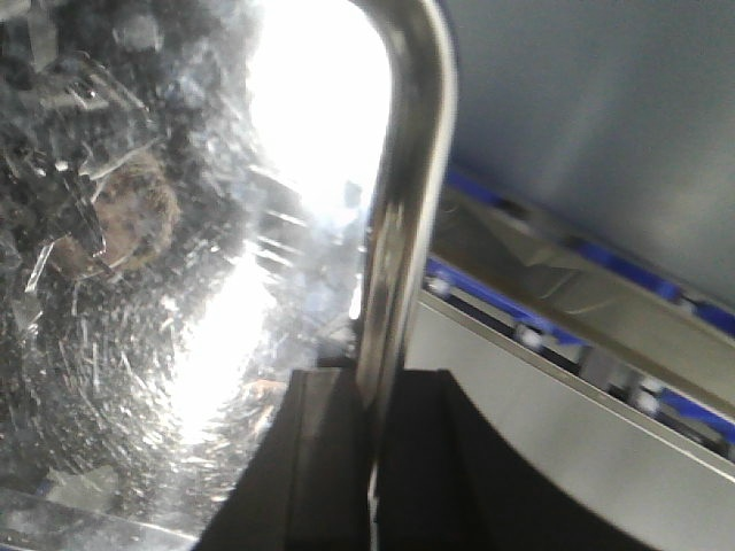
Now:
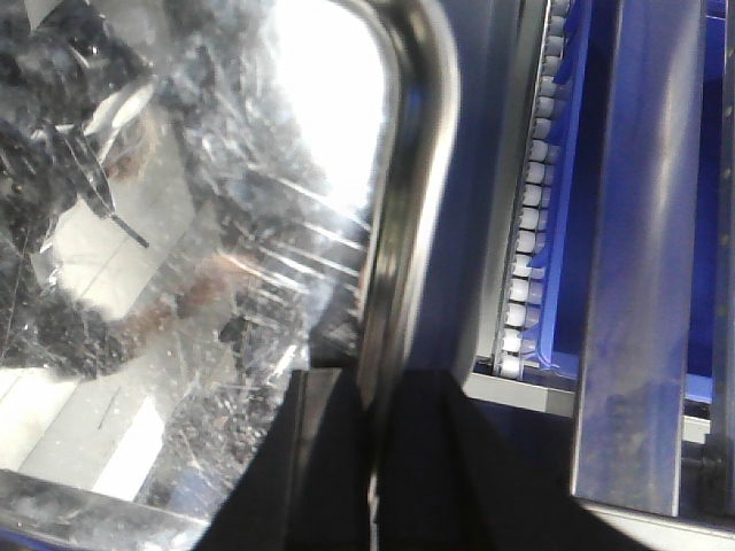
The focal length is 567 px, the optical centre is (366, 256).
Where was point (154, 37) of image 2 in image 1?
[162, 43]
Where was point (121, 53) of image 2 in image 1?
[128, 57]
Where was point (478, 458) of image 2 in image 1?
on the gripper
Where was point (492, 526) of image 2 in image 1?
on the gripper
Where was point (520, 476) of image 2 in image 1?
on the gripper
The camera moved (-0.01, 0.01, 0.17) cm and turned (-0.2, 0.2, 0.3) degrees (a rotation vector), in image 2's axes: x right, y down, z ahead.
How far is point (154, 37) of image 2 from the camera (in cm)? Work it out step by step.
Match in image 1: (162, 43)
Lens distortion: small
Without the rotation = (162, 43) rotated by (0.2, -0.2, -0.3) degrees = (158, 42)
Parallax in y = 42 - 37 = 5 px, too small to triangulate
Estimated depth: about 12.8 cm
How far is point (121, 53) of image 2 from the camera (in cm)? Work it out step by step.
Match in image 1: (128, 57)
Lens distortion: small
Without the rotation = (128, 57) rotated by (0.2, -0.2, -0.3) degrees = (124, 56)
Parallax in x = 124 - 121 = 3 px, too small to triangulate
Estimated depth: about 13.2 cm
